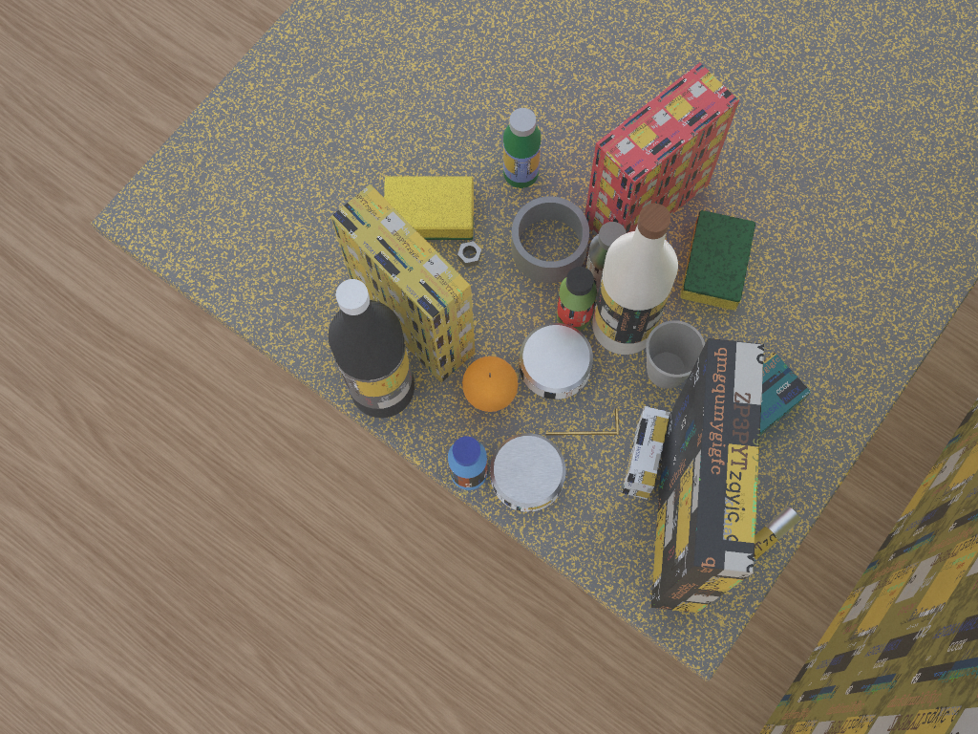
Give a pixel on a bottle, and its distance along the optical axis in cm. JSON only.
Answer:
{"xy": [577, 298], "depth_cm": 134.4}

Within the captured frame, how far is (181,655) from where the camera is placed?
6.769 ft

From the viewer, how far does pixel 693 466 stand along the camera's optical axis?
1.100 m

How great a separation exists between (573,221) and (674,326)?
0.628 ft

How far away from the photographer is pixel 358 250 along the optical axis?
4.100 ft

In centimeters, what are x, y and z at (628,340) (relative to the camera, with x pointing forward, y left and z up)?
(137.3, -16.0, 3.0)

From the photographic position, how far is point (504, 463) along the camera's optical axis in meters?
1.348

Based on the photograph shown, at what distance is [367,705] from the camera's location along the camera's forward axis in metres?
2.035

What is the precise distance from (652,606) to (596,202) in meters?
0.462

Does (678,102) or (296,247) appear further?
(296,247)

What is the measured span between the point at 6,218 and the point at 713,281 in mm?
1507

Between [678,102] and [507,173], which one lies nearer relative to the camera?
[678,102]

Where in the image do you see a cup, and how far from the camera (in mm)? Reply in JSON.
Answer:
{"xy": [672, 353], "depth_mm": 1417}

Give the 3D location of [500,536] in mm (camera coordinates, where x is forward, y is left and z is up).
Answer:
(2119, -21, -298)

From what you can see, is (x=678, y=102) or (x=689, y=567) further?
(x=678, y=102)

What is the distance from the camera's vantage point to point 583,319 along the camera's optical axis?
1.397 metres

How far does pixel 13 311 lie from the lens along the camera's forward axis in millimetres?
2257

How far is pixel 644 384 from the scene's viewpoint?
141.0 cm

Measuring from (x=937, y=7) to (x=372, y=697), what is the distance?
137.2cm
